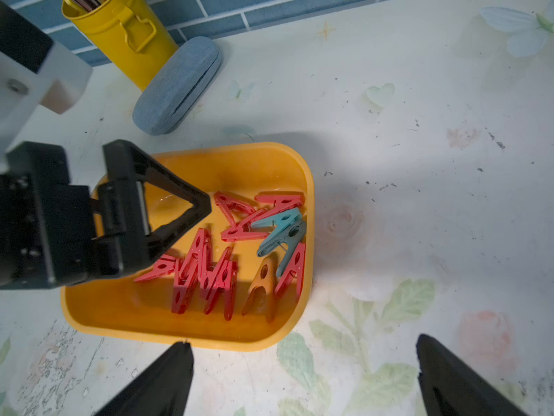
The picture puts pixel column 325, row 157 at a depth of 0.277 m.
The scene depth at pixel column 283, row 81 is 0.340 m.
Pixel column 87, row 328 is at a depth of 0.223 m.
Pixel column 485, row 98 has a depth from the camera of 0.241 m.
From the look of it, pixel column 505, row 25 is 0.262 m from the camera.
